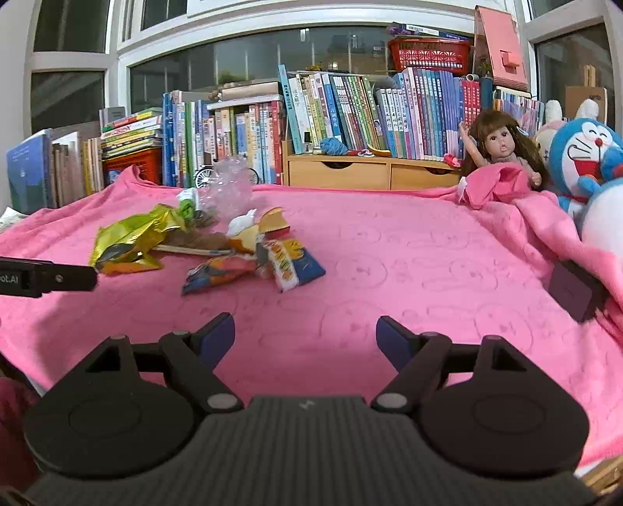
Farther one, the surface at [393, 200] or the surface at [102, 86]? surface at [102, 86]
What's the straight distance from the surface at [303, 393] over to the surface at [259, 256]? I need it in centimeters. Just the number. 16.7
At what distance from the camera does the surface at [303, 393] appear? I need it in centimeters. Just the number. 17.1
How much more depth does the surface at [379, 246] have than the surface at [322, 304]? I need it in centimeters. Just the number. 11.4
